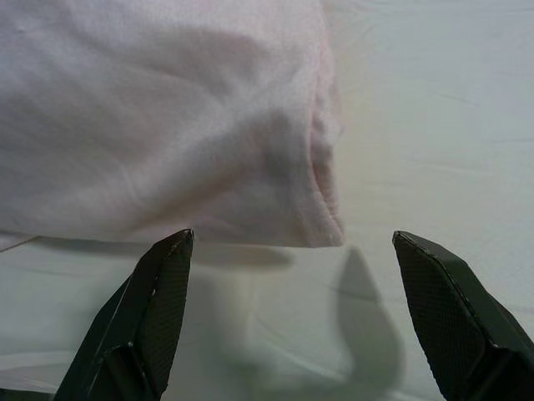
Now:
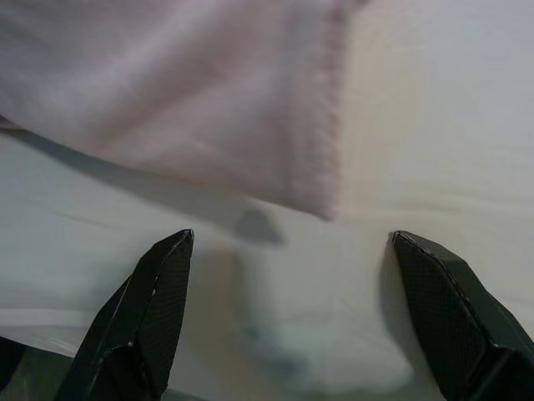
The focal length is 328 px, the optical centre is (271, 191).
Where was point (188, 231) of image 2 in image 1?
on the gripper
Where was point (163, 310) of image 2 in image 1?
on the gripper
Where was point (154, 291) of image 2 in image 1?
on the gripper
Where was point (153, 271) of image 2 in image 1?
on the gripper
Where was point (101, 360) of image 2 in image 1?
on the gripper
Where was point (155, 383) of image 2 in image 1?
on the gripper
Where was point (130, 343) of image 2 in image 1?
on the gripper
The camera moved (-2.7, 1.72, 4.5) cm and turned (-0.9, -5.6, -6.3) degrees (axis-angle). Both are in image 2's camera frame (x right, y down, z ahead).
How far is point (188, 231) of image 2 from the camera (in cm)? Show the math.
In image 1: it moves with the camera, so can't triangulate
Depth ≈ 9.8 cm
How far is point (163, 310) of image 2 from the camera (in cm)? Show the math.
In image 1: it moves with the camera, so can't triangulate
Depth ≈ 8.1 cm
